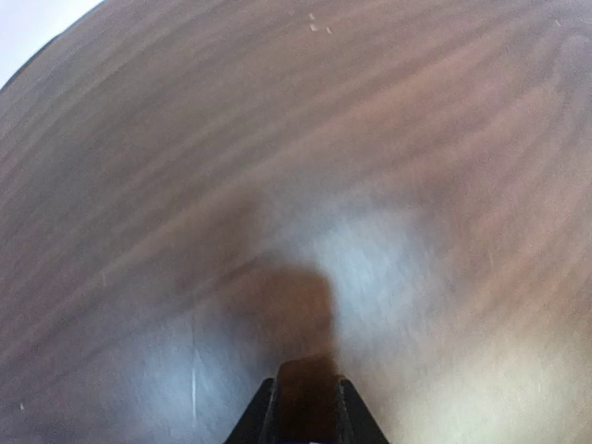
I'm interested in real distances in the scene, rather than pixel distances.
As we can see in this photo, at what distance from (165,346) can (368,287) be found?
76 millimetres

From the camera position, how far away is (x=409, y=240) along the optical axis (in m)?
0.104

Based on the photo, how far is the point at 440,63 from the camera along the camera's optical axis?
0.118 meters

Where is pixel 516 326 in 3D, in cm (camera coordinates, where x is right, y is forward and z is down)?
(8.0, 9.4, 3.6)

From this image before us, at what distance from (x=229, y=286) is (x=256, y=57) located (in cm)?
9.9

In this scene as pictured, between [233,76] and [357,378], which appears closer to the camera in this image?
[357,378]

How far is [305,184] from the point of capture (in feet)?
0.361

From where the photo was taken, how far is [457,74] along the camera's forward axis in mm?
117

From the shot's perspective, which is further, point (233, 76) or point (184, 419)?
point (233, 76)

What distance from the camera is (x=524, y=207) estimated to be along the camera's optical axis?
103mm

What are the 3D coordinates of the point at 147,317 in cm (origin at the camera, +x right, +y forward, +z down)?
(-5.8, 10.4, 3.2)

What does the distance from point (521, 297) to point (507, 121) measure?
0.245ft

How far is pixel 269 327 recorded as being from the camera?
0.101 m

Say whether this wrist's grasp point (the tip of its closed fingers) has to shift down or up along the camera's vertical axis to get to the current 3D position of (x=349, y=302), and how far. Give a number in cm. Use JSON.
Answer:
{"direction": "up", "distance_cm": 2.9}

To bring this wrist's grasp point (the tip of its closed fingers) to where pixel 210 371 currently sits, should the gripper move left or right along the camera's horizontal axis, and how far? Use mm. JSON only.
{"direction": "left", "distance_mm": 34}

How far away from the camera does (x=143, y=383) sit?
0.323 feet

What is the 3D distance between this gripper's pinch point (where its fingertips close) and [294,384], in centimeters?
0.5

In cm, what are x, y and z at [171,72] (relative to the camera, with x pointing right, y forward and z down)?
(-6.3, 12.6, -7.6)

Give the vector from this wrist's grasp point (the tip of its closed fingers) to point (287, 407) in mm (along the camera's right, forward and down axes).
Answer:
(-7, 2, 7)

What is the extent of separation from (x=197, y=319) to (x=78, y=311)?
2.31 inches

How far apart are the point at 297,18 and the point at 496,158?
112 mm

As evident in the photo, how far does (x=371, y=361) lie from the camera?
0.096m

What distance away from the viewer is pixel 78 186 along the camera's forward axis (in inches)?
4.64

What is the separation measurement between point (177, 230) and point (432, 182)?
0.316 feet
